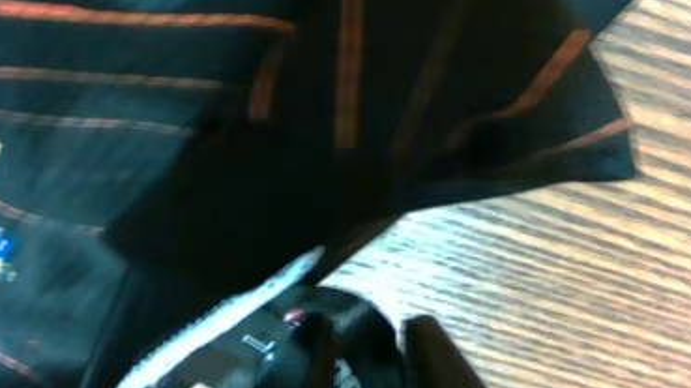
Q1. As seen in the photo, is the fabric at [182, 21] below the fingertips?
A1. No

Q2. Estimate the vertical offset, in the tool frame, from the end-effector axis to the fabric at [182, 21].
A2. Up 44 mm

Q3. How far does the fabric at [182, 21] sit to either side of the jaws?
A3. Left 31 mm

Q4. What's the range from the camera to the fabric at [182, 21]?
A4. 101 mm

